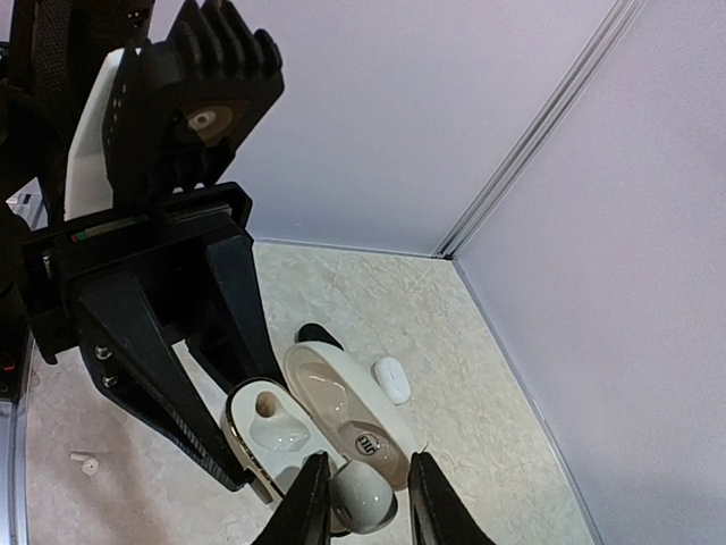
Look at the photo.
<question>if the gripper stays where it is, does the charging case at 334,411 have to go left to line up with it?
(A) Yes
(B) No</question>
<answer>(B) No</answer>
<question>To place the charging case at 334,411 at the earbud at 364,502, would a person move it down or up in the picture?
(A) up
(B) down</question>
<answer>(B) down</answer>
